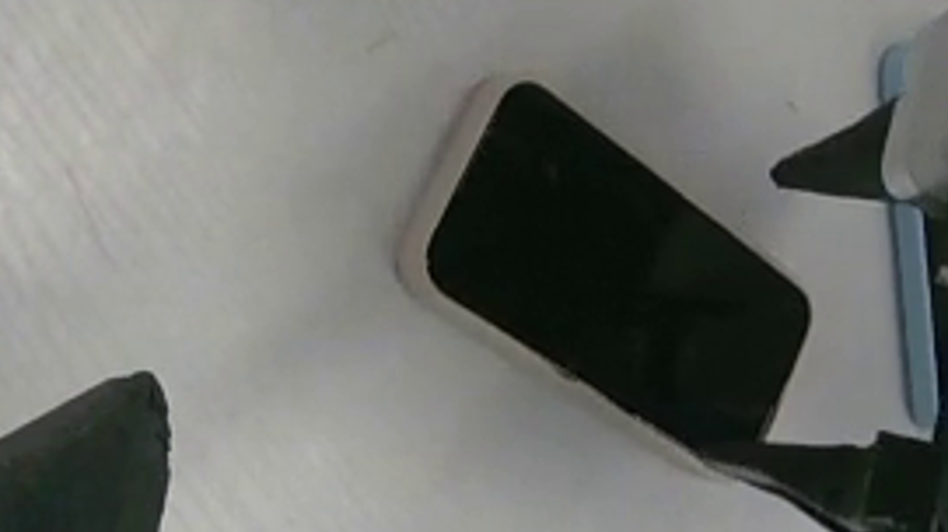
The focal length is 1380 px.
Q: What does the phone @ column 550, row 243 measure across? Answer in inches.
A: That'd be about 2.8 in.
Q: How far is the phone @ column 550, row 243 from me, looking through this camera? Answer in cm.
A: That's 40.9 cm.
